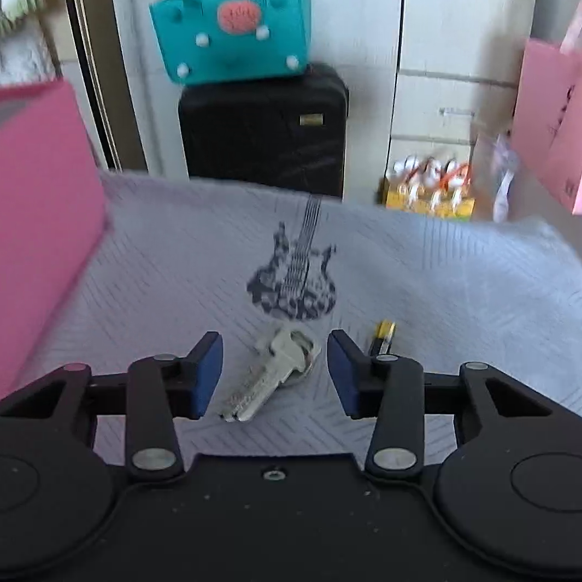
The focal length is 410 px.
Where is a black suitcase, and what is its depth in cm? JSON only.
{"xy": [262, 129], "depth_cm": 80.4}
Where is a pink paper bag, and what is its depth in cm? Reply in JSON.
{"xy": [568, 123], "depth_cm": 54.3}
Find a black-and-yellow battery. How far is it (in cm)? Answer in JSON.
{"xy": [382, 336], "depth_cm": 19.2}
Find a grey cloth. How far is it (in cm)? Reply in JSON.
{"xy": [442, 287], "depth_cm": 22.1}
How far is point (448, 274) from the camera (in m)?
0.228
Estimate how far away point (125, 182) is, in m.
0.296
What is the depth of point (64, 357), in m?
0.193
